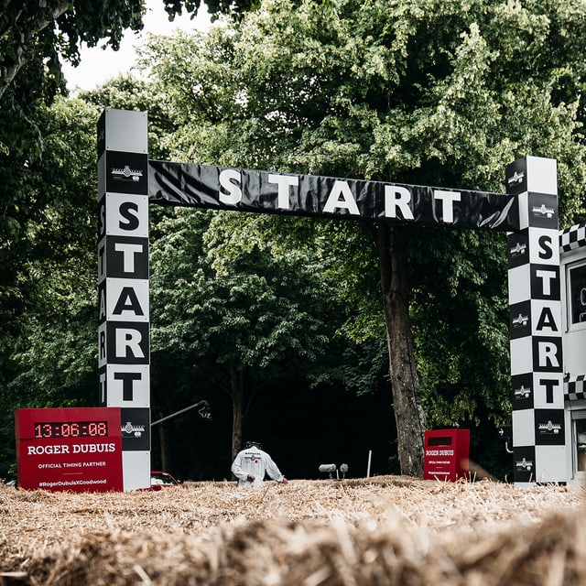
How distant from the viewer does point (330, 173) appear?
19.0m

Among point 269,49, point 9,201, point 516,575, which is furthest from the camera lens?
point 269,49

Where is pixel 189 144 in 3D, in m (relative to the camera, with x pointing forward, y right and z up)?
(22.33, -2.57, 3.71)

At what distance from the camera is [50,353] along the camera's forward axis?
1177 inches

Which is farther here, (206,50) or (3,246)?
(206,50)

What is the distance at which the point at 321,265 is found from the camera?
2984 centimetres

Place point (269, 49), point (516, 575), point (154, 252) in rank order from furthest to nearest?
point (154, 252), point (269, 49), point (516, 575)

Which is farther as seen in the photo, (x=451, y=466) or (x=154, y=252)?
(x=154, y=252)

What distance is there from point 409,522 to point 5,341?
22.4m

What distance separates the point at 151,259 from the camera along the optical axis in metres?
29.0

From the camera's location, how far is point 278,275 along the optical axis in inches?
1148

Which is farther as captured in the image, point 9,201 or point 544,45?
point 544,45

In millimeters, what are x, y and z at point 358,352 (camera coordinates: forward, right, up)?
(31141, 2276, -2085)

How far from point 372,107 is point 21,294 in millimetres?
9200

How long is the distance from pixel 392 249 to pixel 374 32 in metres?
4.80

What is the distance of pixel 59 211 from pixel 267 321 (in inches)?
415

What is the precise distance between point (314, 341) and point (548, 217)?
55.0 ft

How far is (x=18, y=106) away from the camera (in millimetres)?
12516

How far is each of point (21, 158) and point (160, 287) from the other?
1151cm

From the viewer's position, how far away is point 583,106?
2447 cm

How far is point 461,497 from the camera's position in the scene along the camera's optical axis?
315cm

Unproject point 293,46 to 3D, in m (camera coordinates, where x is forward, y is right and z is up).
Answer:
(18.81, 0.01, 5.18)

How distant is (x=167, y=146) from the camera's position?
77.0 feet
